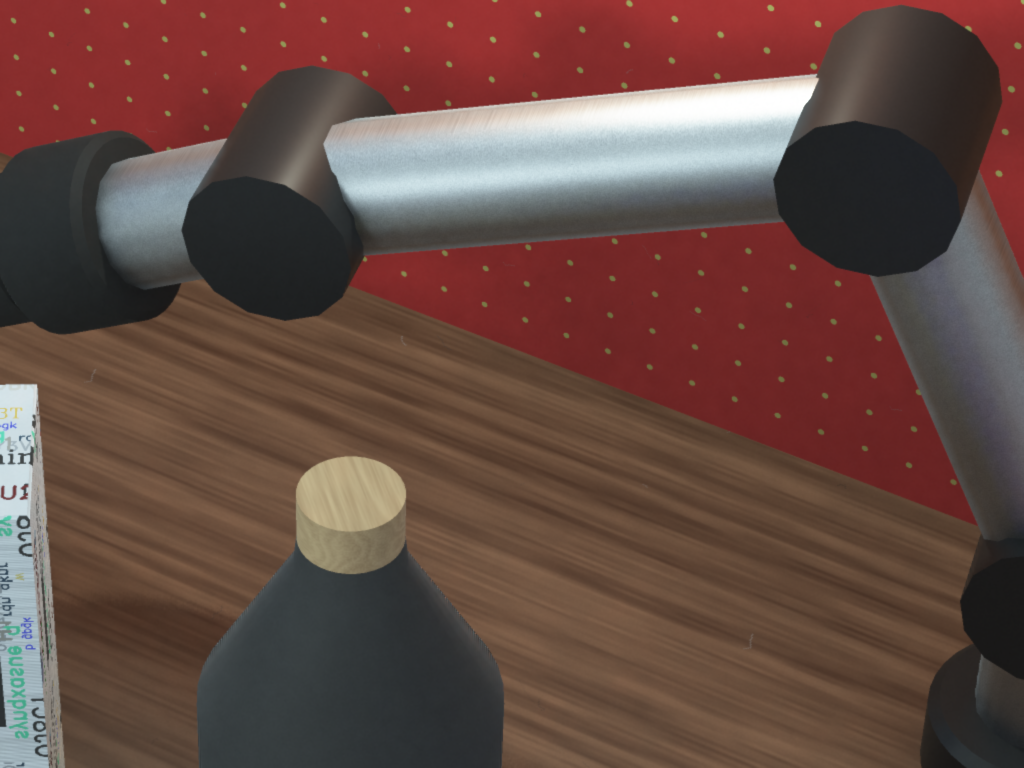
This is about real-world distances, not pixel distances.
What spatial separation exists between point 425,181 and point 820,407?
284 mm

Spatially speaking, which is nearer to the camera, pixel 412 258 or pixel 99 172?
pixel 99 172

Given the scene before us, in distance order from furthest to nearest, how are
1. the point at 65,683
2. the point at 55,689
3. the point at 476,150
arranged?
the point at 65,683
the point at 476,150
the point at 55,689

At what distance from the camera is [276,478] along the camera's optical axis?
1470 mm

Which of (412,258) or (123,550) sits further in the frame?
(412,258)

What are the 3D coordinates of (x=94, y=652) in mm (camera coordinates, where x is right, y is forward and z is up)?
(-157, 1394, -101)

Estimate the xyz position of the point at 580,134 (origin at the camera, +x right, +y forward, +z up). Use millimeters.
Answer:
(23, 1218, 82)

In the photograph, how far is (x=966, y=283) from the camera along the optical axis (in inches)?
47.41

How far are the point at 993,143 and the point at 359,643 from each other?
42.5 centimetres

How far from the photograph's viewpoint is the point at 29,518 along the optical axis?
1027 millimetres

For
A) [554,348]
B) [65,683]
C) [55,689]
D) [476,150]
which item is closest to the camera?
[55,689]

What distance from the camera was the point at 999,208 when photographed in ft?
4.468

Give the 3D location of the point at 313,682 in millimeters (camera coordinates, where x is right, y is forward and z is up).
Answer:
(-55, 1020, -82)

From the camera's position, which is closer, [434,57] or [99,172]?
[99,172]

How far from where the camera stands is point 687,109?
3.958 feet

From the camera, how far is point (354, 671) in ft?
3.340

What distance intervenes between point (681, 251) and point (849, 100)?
29.0cm

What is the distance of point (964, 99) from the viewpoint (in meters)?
1.184

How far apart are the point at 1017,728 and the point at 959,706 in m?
0.028

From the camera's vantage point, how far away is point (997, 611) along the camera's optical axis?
1271mm

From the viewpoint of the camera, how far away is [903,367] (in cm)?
143.1

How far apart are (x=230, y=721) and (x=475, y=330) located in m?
0.518

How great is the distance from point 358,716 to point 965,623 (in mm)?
326
